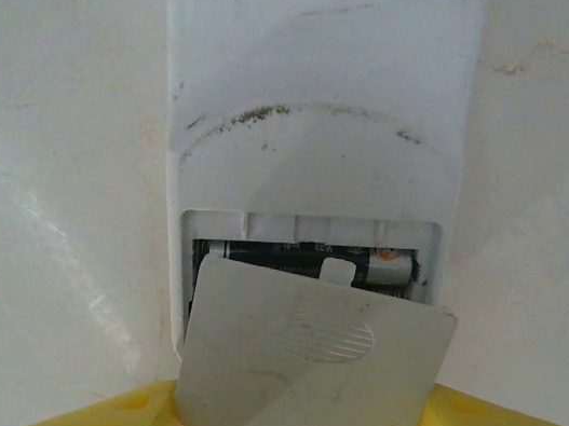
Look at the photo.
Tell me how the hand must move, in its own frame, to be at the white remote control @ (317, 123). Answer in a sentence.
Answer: The gripper should go 0.3 cm right, 5.9 cm up and 0.7 cm forward.
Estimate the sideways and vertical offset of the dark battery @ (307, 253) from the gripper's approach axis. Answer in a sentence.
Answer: It's 0.1 cm right and 3.4 cm up in the gripper's frame.
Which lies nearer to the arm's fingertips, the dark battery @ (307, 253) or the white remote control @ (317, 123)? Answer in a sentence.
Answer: If you compare the dark battery @ (307, 253) and the white remote control @ (317, 123), the one nearest the gripper jaws is the dark battery.
